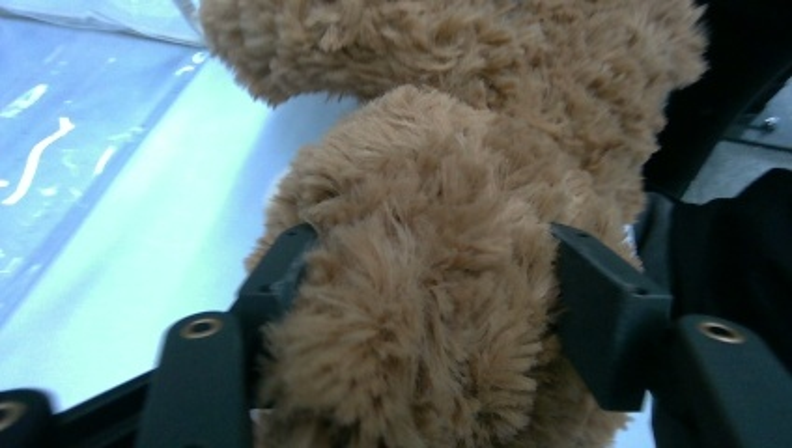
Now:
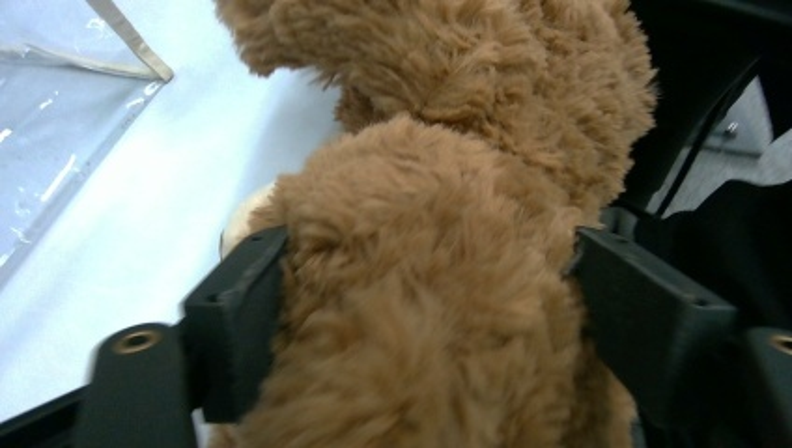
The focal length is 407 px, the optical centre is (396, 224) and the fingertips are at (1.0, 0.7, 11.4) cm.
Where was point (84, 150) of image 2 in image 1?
[139, 113]
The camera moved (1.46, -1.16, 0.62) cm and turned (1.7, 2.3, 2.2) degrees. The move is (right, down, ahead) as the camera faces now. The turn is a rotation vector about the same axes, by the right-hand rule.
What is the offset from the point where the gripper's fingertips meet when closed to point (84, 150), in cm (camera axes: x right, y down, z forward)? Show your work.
Match in image 1: (139, 113)
Lens distortion: small
Corrected for the turn = (139, 113) rotated by (-1.7, -2.3, -2.2) degrees = (114, 133)
Disparity in x = 114 - 84 = 30 px
Pixels from centre = 114 - 396 = -282 px
Depth = (focal length · move right - pixels from centre · move ahead) / disparity = (407 · 1.46 - (-282) · 0.62) / 30 = (594.22 - (-174.84)) / 30 = 769.06 / 30 = 25.6 cm
Right of the camera ≈ -19.8 cm
Down from the camera ≈ -4.7 cm
Offset = (right, down, depth) - fingertips = (-19.8, -4.7, 25.6) - (1.0, 0.7, 11.4) = (-20.8, -5.4, 14.2) cm
Is that point where the fingertips would close? no
